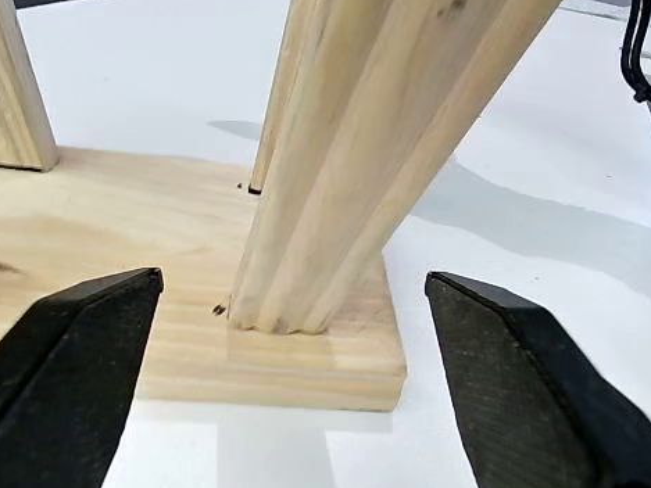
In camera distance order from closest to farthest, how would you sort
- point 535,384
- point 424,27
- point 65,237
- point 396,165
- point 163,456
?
point 535,384
point 424,27
point 396,165
point 163,456
point 65,237

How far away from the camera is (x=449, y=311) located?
0.092 metres

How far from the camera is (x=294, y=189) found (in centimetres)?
11.6

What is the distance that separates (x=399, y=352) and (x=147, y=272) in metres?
0.104

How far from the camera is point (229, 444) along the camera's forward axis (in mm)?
152

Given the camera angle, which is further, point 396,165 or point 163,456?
point 163,456

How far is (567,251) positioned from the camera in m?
0.276

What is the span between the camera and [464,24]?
0.085 metres

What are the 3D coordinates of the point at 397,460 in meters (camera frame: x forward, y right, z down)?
(0.158, 0.027, 0.081)

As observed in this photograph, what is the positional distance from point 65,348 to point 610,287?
0.281 m

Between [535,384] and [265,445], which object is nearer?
[535,384]

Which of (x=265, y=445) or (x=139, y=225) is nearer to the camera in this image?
(x=265, y=445)

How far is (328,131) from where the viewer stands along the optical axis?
0.338 ft

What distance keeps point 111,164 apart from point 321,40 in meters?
0.187

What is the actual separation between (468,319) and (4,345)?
7.8 cm

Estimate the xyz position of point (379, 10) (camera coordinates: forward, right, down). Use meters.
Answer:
(0.084, 0.010, -0.046)

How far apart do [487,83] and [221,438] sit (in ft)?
0.466

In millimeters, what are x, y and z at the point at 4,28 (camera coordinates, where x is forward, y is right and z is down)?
(180, -141, -95)

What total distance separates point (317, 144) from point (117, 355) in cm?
6.6

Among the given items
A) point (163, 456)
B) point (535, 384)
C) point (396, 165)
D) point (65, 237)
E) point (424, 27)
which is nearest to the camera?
point (535, 384)

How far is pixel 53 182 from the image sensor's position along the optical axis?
215 mm

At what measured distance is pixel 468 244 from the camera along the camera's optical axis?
0.267 m

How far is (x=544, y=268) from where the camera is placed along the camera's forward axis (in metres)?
0.260
